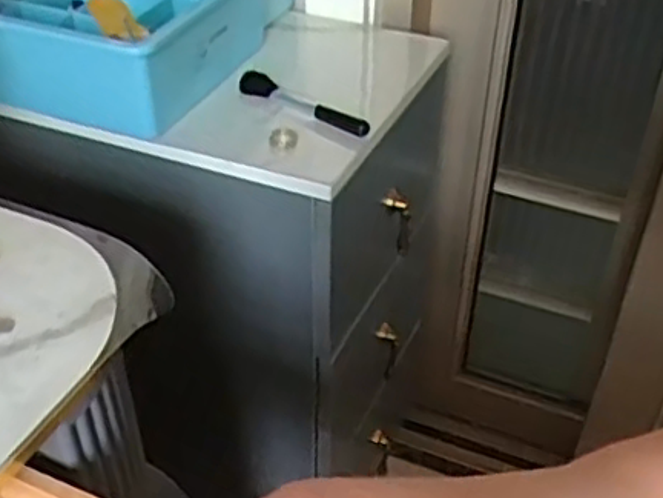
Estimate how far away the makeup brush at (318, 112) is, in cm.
67.1
